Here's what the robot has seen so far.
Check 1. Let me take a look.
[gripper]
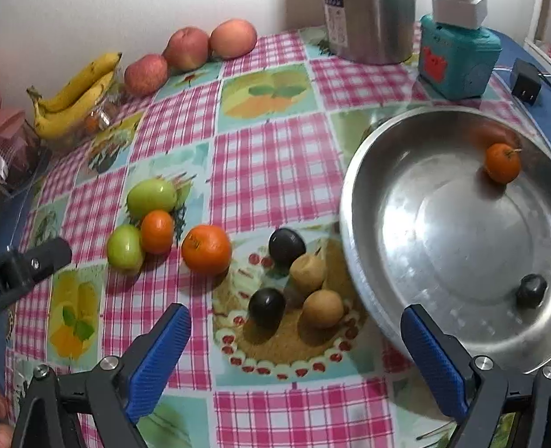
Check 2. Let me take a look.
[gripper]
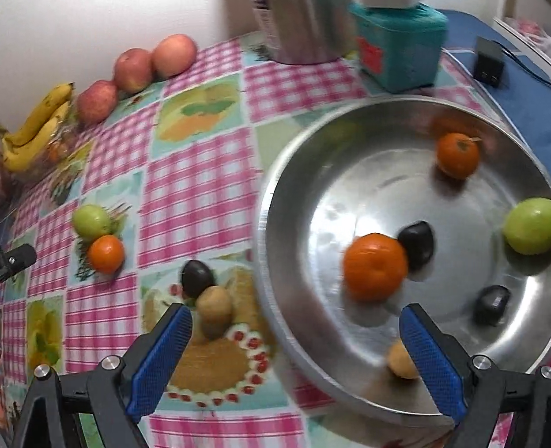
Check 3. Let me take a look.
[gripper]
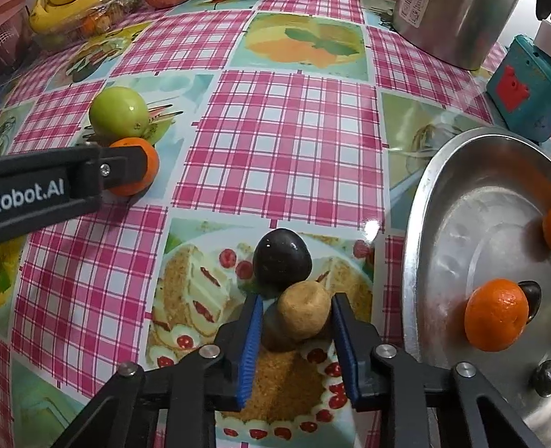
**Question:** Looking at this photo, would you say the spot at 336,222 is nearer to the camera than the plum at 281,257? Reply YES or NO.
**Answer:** NO

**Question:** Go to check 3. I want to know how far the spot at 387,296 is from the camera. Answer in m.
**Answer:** Its depth is about 0.130 metres.

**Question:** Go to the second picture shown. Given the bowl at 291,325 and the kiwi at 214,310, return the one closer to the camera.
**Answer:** Looks like the bowl.

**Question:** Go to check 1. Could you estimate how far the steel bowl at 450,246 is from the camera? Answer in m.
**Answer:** Around 0.176 metres.

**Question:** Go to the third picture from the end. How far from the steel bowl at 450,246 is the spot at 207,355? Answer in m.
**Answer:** Close to 0.203 metres.

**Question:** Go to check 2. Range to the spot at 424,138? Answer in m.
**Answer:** The spot at 424,138 sits about 0.196 metres away.

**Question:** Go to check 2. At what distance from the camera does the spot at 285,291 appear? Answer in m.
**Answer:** 0.159 metres, roughly.

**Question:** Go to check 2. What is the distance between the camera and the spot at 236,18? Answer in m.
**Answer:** About 0.352 metres from the camera.

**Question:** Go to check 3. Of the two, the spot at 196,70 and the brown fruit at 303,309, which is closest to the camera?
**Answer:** The nearer one is the brown fruit at 303,309.

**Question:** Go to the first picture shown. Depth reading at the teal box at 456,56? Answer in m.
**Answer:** 0.189 metres.

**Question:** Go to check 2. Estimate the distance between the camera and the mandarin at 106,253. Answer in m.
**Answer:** The depth is 0.206 metres.

